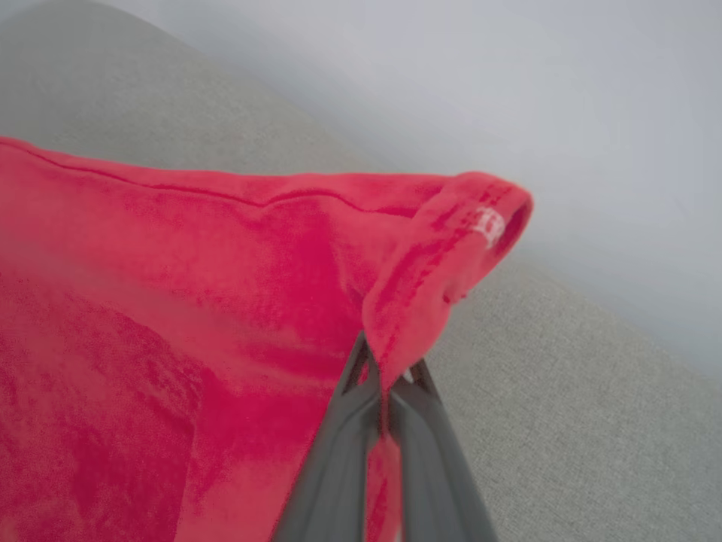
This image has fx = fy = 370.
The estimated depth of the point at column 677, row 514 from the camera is 0.248 m.
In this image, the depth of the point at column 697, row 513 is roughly 0.249 m.
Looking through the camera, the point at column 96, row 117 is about 0.361 m away.
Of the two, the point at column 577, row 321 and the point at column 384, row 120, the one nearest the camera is the point at column 577, row 321.
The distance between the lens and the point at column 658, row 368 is 0.292 m.
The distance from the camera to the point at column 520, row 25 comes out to 0.278 m.
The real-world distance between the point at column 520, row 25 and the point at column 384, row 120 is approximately 0.186 m.
